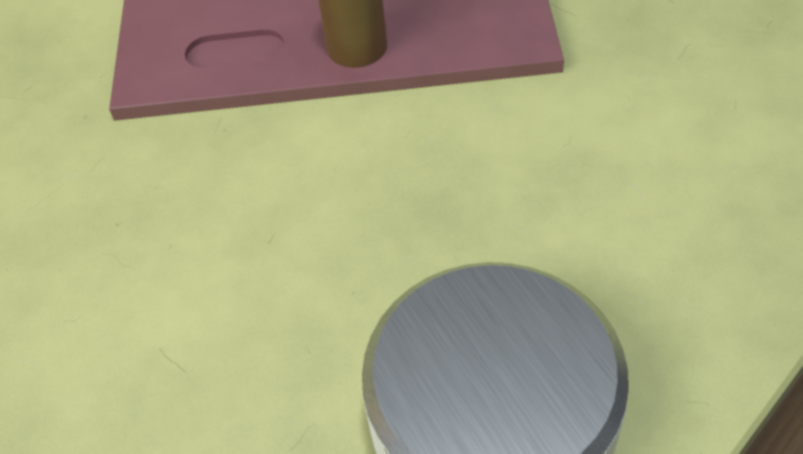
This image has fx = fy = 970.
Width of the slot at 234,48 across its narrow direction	2.2 centimetres
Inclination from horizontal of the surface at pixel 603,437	45 degrees
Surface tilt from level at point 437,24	0 degrees
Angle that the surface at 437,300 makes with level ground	0 degrees
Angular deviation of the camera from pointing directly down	37 degrees
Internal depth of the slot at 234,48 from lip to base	0.4 centimetres
